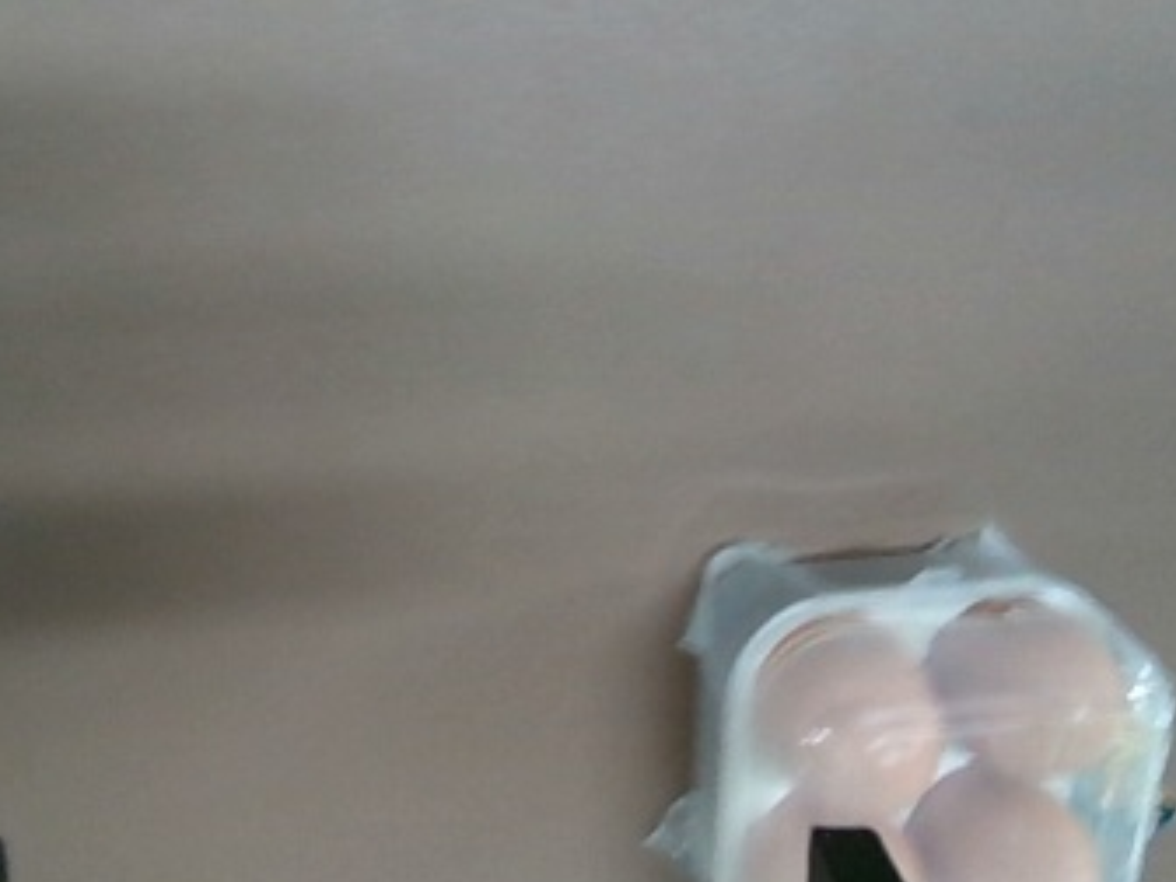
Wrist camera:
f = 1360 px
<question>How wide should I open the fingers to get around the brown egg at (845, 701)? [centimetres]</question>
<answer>About 4.6 cm across.</answer>
